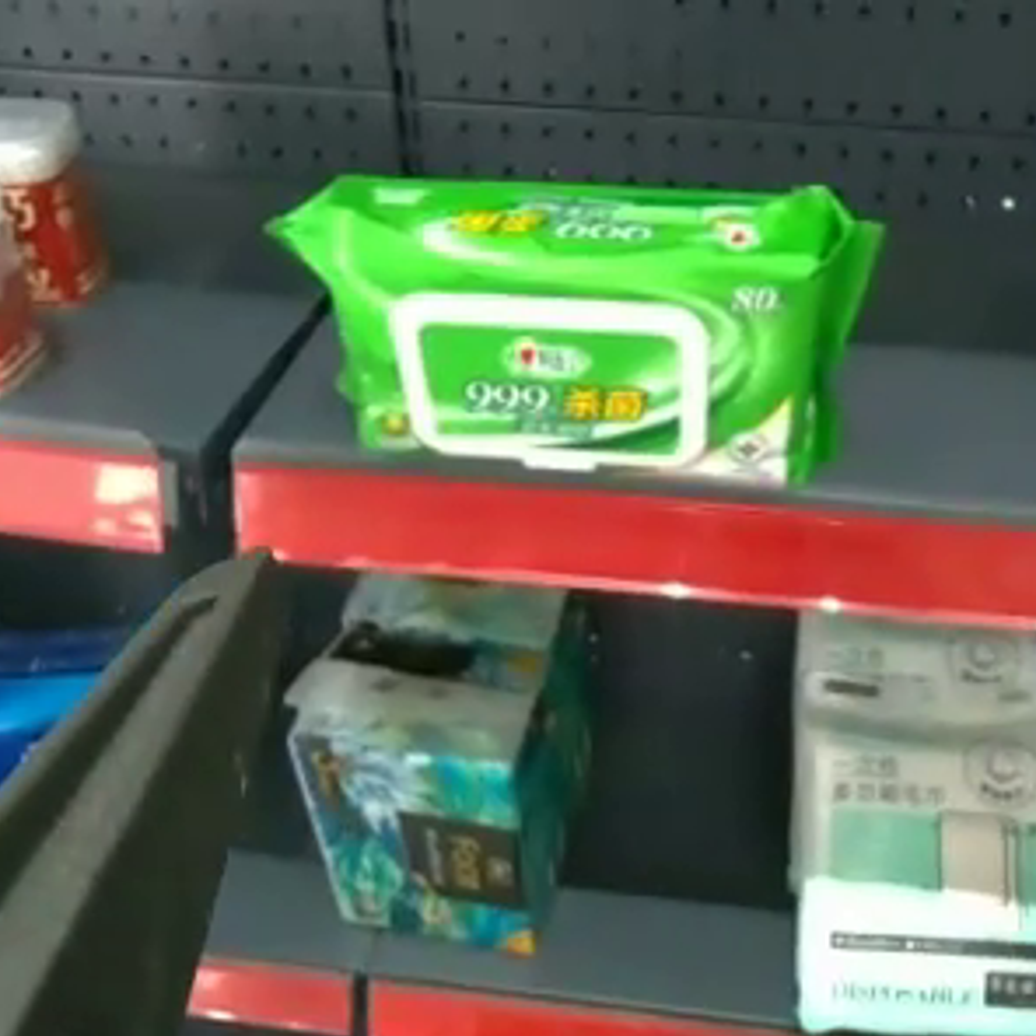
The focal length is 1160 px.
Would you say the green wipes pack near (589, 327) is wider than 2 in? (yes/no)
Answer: yes
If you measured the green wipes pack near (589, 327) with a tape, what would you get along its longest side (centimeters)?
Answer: approximately 18.6 cm
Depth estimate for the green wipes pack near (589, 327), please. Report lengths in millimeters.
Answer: approximately 405 mm
